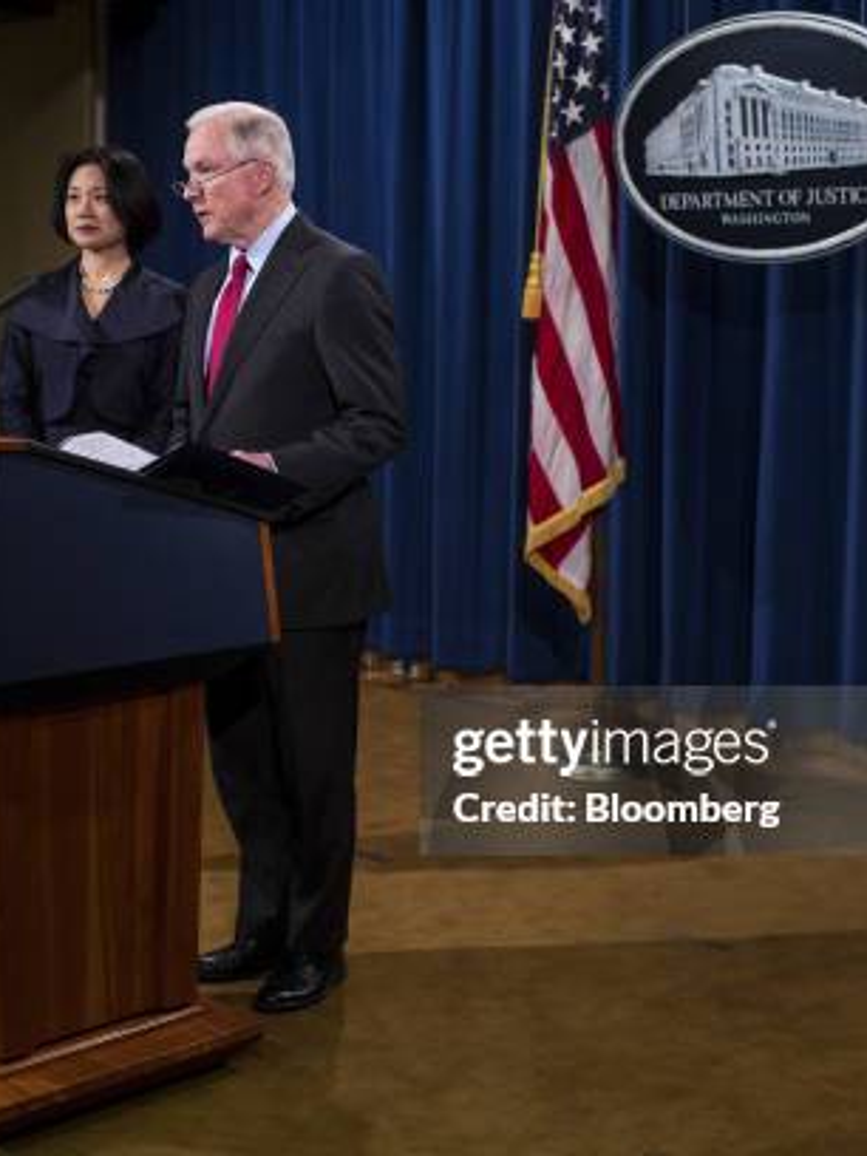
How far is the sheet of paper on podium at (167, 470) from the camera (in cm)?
278.5
